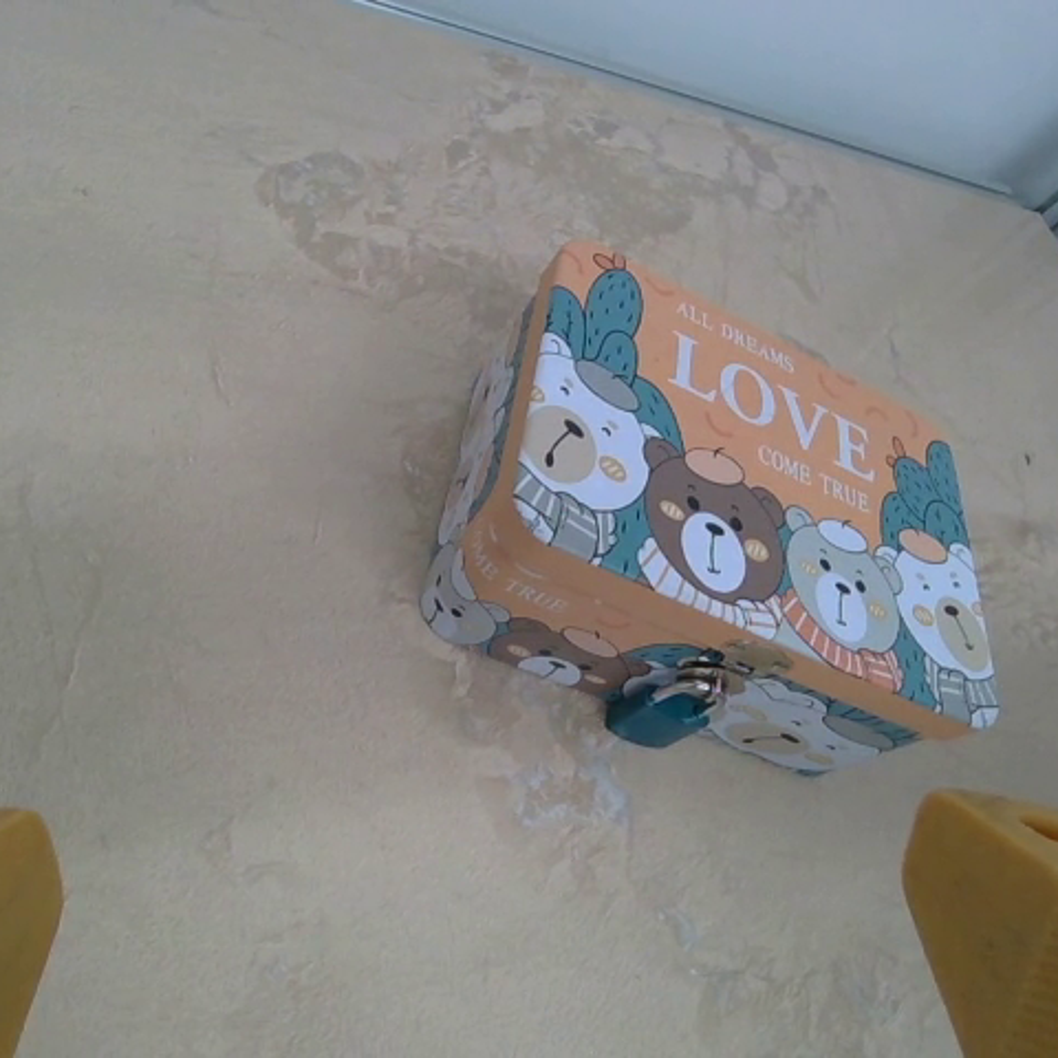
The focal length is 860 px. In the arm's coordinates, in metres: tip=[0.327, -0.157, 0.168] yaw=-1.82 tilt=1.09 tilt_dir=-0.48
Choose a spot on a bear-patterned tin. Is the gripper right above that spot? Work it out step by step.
Bear-patterned tin: at (677, 486)
Spot straight below the gripper: (214, 974)
Error right in the picture ≈ 0.100 m
Error up in the picture ≈ 0.128 m
Picture right, in the arm's axes = (cos(yaw), sin(yaw)) = (cos(-1.82), sin(-1.82)) = (-0.247, -0.969)
Picture up, in the arm's axes = (-sin(yaw), cos(yaw)) = (0.969, -0.247)
Move = error right × picture right + error up × picture up = 0.100 × (-0.247, -0.969) + 0.128 × (0.969, -0.247) = (0.099, -0.129) m
New position = tip + move = (0.327, -0.157) + (0.099, -0.129) = (0.426, -0.286) m
Length of the move = √(0.099² + (-0.129)²) = 0.163 m
Lined up (within 0.02 m)? 0.163 ≥ 0.02, so no
